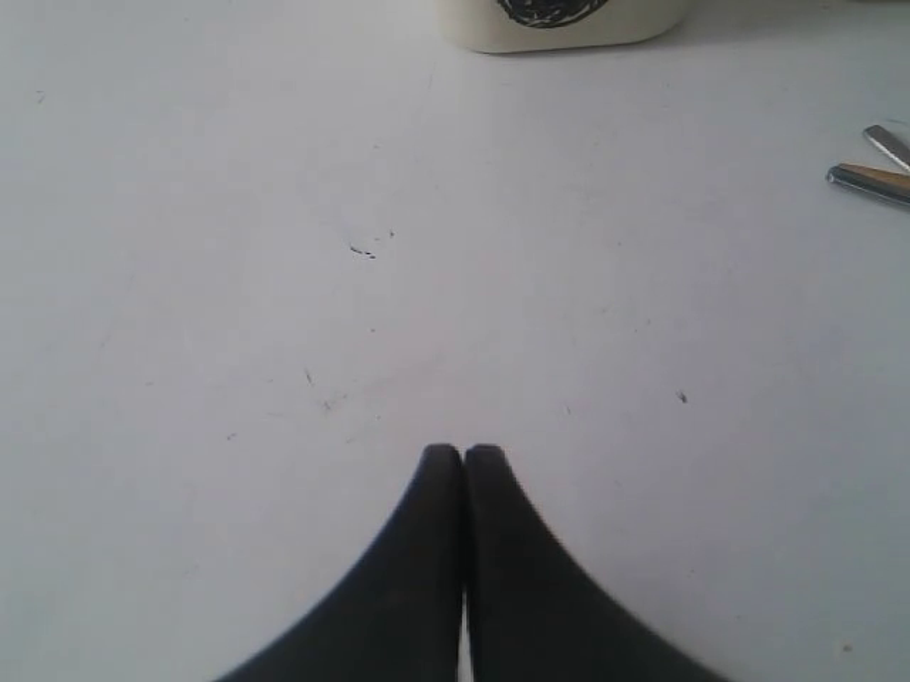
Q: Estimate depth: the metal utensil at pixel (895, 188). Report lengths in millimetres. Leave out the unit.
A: 311
